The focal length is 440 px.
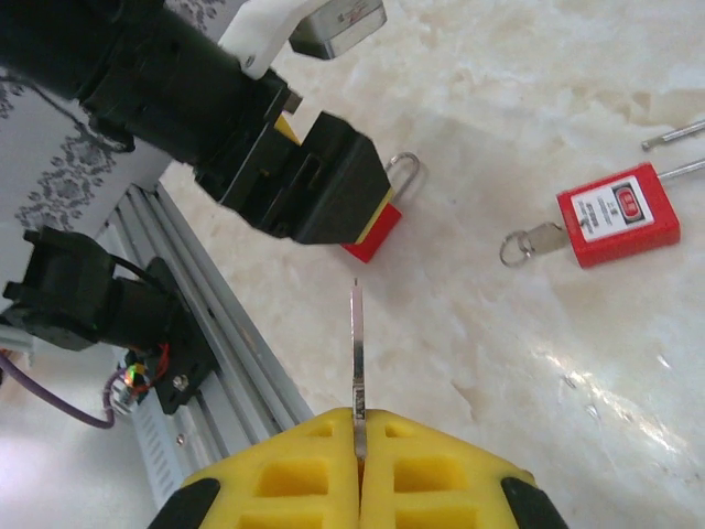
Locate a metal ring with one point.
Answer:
(514, 247)

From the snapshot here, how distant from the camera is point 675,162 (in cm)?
22.2

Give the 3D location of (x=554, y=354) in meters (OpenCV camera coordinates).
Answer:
(0.105, 0.044, 0.224)

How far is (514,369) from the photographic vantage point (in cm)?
23.3

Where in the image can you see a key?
(355,347)

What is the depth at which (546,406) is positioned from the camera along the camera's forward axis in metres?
0.22

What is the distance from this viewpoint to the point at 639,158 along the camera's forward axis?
0.23 metres

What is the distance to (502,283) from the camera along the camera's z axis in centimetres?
25.4

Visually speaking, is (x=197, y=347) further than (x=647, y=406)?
Yes

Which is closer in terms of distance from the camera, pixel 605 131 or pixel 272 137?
pixel 272 137

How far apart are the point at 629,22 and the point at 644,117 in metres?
0.07

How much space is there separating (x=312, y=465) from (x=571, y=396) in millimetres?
185

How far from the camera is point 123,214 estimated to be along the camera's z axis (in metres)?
0.65

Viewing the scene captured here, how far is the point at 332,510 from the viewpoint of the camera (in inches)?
2.23

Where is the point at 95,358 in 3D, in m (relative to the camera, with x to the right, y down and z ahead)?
(-0.321, 0.112, 0.535)

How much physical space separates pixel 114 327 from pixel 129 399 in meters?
0.08

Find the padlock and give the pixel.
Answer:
[370, 235]

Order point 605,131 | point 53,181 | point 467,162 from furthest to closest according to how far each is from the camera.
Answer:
point 53,181, point 467,162, point 605,131

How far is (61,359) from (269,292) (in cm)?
40.8

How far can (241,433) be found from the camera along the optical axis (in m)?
0.34
